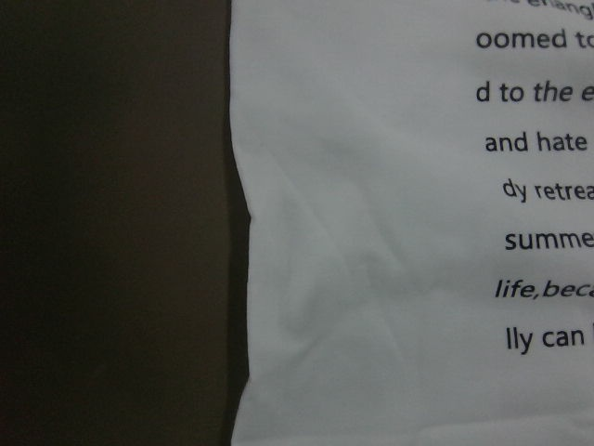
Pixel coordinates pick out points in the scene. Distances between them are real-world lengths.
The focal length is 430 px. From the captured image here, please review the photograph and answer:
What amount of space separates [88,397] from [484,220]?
17.0 cm

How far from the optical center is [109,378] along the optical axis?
16.4 centimetres

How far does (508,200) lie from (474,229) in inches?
0.78

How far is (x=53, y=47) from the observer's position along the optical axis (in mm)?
169

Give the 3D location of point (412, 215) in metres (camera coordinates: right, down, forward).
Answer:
(0.047, -0.004, 0.177)

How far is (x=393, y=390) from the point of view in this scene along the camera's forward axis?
0.174 m

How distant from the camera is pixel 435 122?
7.19 inches

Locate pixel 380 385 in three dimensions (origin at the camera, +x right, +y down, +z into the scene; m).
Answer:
(0.033, 0.064, 0.174)

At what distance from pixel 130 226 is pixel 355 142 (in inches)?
3.76

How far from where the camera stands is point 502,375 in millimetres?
180

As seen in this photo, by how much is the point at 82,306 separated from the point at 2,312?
2.9 centimetres

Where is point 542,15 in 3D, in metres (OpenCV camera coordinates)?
(0.108, -0.093, 0.190)

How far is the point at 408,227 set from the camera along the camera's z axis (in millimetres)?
176

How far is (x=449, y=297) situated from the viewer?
178mm

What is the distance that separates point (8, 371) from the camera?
0.524 feet

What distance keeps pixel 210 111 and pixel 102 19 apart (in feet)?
0.185

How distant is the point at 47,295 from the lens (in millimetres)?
163

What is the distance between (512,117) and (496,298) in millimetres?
79
